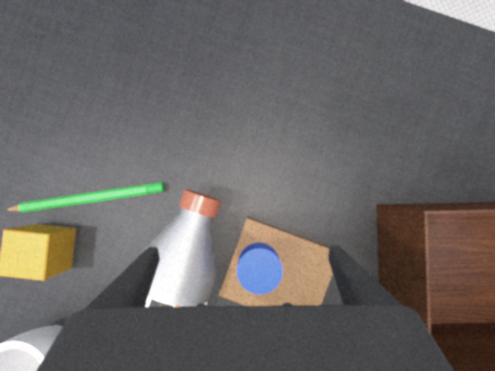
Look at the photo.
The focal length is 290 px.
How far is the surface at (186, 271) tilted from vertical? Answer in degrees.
58°

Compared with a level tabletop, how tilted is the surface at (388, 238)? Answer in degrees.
90°

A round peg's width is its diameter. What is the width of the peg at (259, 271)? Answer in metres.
0.034 m

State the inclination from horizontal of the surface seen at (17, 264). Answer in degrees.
0°

